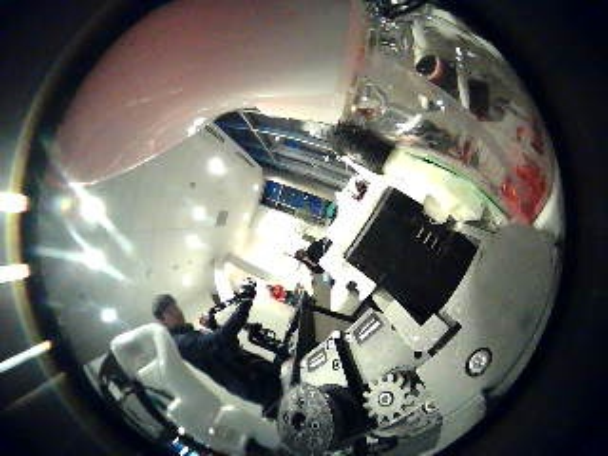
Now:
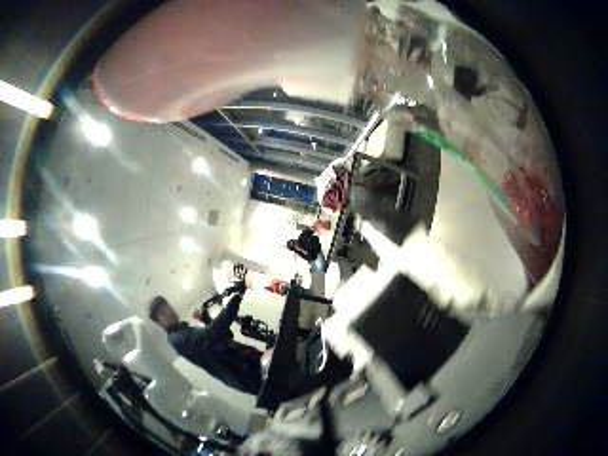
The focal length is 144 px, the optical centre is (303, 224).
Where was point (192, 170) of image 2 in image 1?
[208, 169]
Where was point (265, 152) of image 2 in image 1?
[280, 160]
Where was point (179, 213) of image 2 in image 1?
[189, 210]
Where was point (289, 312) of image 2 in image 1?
[306, 324]
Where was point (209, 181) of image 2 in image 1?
[223, 182]
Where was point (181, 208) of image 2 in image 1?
[192, 205]
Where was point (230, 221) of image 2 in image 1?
[238, 224]
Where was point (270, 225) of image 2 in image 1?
[278, 232]
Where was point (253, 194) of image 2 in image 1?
[263, 200]
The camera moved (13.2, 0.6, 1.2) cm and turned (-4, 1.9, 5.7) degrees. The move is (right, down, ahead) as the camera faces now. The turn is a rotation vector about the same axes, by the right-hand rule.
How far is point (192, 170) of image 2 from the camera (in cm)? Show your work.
Match in image 1: (208, 169)
Lens distortion: too large to triangulate
Estimated depth: about 326.8 cm
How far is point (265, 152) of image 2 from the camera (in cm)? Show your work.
Match in image 1: (280, 160)
Lens distortion: small
With the camera's turn undone = (280, 160) rotated by (4, -1.9, -5.7) degrees = (267, 150)
Disparity in x = 267 - 265 = 2 px, too small to triangulate
Estimated depth: about 506.9 cm
